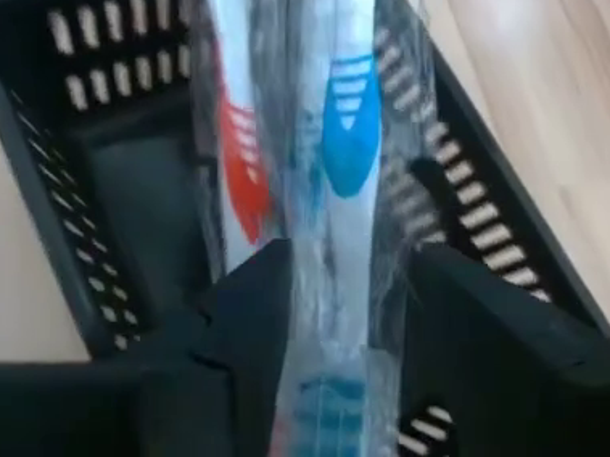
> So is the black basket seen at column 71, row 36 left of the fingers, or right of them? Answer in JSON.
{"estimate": "left"}
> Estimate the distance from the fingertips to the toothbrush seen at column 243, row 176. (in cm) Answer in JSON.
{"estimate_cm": 3.5}
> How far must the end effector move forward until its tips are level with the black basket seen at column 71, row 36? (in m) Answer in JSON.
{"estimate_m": 0.040}
